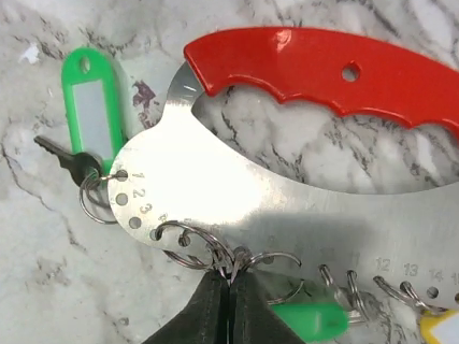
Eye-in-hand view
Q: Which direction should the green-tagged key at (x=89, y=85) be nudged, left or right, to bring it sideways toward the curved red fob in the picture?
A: right
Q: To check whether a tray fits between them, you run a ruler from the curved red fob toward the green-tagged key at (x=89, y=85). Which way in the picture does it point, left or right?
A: left
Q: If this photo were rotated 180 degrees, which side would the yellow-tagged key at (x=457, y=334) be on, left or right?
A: left
